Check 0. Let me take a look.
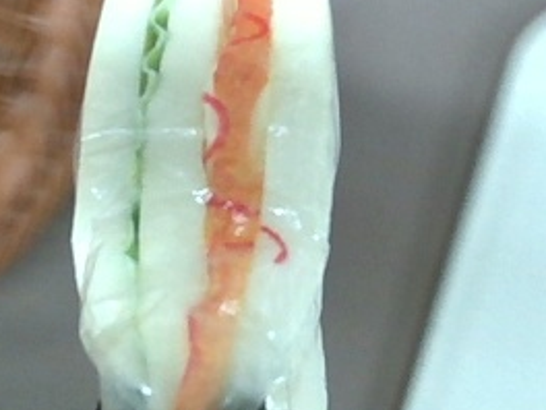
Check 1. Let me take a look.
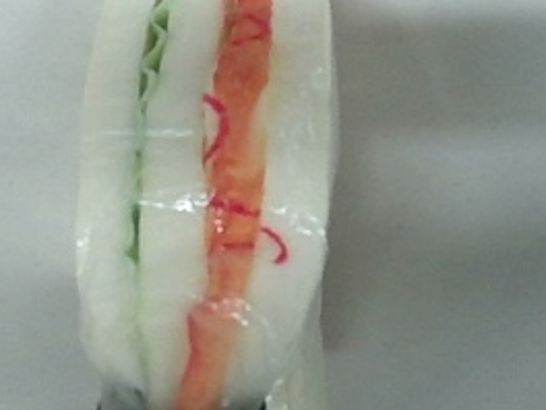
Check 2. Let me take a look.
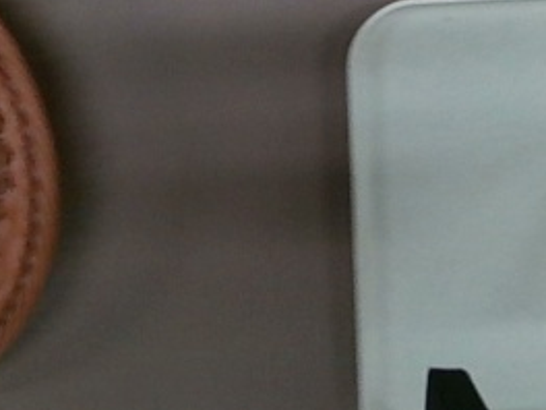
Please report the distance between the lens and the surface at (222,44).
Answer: Around 41.2 centimetres.
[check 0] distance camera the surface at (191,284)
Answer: It's roughly 13.9 centimetres from the lens.
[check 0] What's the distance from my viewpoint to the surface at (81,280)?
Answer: That's 14.3 centimetres.
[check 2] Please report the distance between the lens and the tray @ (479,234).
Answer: The depth is 44.9 centimetres.
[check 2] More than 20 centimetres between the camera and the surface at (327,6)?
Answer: Yes.
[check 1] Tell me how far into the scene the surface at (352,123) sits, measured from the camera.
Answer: Approximately 21.4 centimetres.
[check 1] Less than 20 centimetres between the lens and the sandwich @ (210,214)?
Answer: Yes.
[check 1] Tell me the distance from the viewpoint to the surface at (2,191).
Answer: Approximately 22.6 centimetres.
